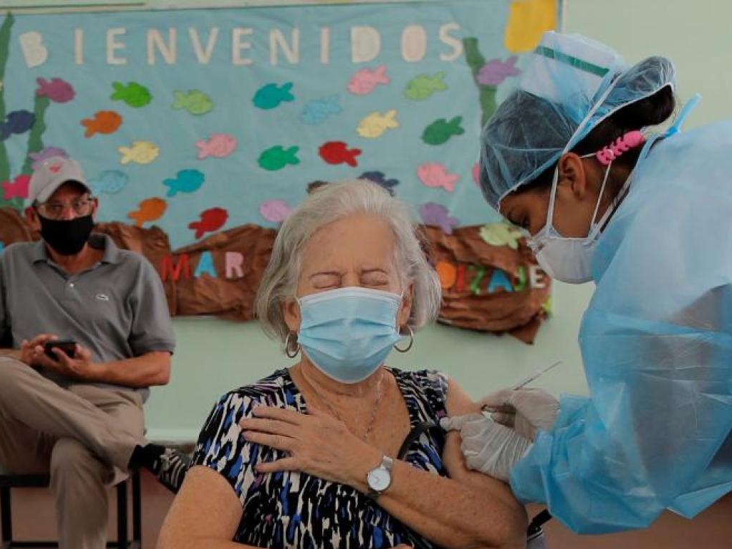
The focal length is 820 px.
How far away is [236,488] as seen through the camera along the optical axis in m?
1.32

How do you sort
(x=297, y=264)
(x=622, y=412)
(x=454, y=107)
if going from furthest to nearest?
(x=454, y=107) → (x=297, y=264) → (x=622, y=412)

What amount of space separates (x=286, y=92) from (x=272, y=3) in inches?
16.2

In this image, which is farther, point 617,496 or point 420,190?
point 420,190

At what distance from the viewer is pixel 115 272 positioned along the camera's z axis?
295 centimetres

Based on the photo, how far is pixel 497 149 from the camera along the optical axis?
1506 millimetres

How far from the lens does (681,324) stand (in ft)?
3.91

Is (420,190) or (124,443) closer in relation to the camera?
(124,443)

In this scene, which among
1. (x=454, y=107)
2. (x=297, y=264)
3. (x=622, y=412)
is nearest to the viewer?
(x=622, y=412)

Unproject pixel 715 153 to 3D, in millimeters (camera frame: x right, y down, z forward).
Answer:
(532, -184, 1266)

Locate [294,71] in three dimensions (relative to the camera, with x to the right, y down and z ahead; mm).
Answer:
(-338, -952, 3834)

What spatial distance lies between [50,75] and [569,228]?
3142mm

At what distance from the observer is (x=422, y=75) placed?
12.5 feet

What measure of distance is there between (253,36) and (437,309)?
8.47 feet

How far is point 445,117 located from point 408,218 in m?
2.39

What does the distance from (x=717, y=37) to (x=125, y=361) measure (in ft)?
9.78

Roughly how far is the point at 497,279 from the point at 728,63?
1441mm

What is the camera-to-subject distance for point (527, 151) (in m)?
1.47

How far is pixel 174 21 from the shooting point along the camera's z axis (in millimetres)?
3835

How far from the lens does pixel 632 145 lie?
4.61 feet

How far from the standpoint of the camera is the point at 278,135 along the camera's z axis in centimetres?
386

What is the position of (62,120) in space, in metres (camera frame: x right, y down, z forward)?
(-1.45, -0.74, 3.87)

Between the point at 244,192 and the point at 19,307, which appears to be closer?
the point at 19,307
